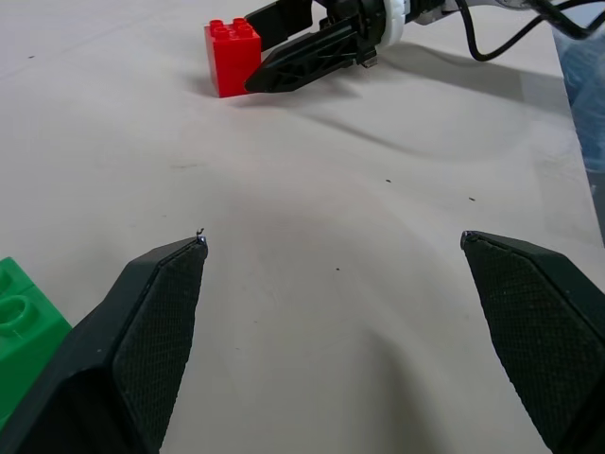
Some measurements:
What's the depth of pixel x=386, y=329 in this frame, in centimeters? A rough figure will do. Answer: I'd estimate 13 cm.
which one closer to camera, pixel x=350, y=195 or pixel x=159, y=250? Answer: Pixel x=159, y=250 is closest.
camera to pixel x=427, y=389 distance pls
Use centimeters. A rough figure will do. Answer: Estimated at 12 cm.
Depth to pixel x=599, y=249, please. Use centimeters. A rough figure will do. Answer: Maybe 17 cm.
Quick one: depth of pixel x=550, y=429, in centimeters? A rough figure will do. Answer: 7 cm.
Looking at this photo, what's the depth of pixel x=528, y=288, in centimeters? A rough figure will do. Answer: It's roughly 7 cm from the lens.
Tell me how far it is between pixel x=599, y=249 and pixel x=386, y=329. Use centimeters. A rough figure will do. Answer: I get 12 cm.
